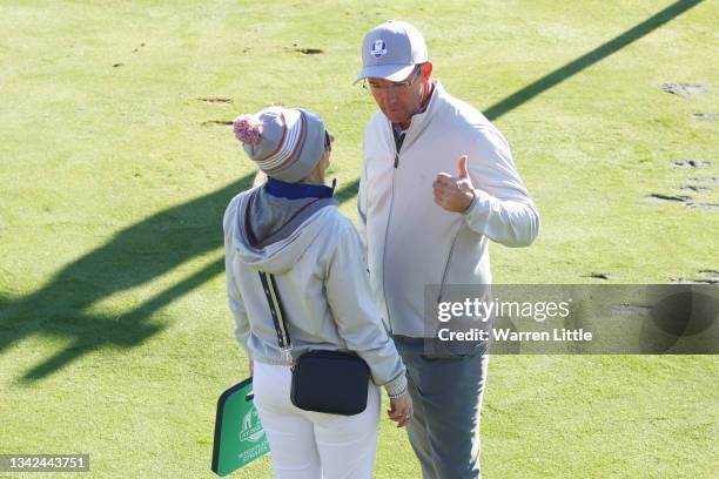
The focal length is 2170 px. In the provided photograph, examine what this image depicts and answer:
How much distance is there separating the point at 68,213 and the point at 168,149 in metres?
1.79

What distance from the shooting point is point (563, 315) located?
11.4m

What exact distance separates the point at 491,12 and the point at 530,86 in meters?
3.15

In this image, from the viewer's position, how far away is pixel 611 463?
894 centimetres

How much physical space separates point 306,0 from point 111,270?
8929 millimetres

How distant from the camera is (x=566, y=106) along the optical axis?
16312 mm

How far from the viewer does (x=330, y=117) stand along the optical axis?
16.1 metres

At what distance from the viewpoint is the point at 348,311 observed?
20.3ft

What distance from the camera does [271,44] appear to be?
18.8 meters

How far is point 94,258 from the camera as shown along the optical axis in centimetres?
1256

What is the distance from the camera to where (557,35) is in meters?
19.0

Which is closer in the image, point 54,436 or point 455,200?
point 455,200

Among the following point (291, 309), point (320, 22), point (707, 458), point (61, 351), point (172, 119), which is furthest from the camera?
point (320, 22)

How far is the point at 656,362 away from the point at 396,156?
11.8ft

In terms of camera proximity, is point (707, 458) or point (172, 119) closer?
point (707, 458)

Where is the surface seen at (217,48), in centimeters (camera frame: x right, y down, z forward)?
(-122, -164, 1864)

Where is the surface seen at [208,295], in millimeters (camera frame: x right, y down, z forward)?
(-820, 303, 11766)

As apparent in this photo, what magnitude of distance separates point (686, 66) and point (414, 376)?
35.5 feet

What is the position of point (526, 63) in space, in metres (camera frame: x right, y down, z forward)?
(1.38, -1.45, 17.83)

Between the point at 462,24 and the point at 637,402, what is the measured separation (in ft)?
32.9

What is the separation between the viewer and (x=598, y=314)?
11.2m

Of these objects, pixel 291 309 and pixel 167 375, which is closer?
pixel 291 309

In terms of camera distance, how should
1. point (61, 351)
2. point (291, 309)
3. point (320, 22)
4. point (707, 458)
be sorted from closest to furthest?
point (291, 309)
point (707, 458)
point (61, 351)
point (320, 22)
